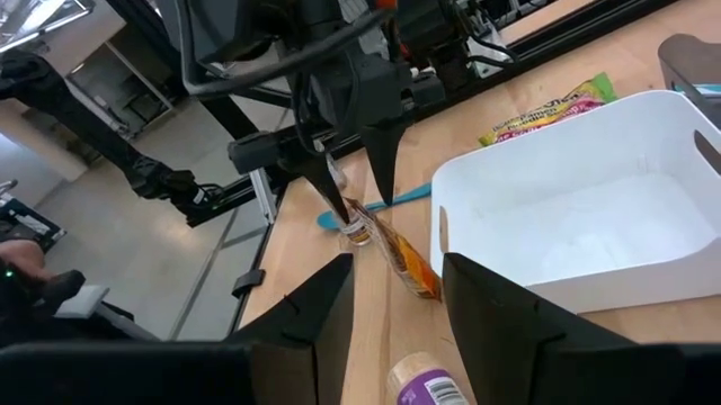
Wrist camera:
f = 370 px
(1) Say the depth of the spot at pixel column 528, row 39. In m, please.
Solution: 0.553 m.
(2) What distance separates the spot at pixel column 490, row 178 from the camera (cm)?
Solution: 35.5 cm.
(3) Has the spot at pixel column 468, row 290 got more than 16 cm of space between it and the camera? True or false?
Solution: False.
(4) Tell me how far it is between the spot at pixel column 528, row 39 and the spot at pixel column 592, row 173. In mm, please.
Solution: 319 mm.
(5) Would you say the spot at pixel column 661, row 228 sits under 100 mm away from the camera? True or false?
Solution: False.
